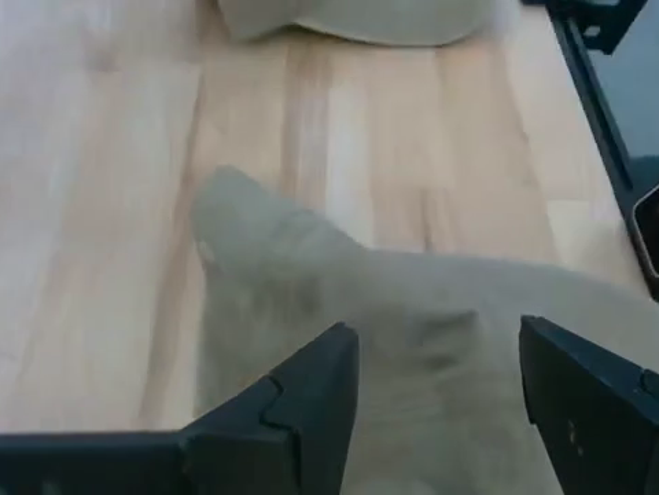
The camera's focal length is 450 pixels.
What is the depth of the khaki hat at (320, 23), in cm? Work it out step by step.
Actual span ~ 16.2 cm
Edges: (225, 23), (486, 23)
Span in the image = 486 - 225 = 261 px
Depth = focal length * actual span / span in the image = 450 * 16.2 / 261 = 27.9 cm
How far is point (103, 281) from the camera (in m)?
0.189
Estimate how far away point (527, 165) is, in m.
0.258
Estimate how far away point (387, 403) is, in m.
0.168
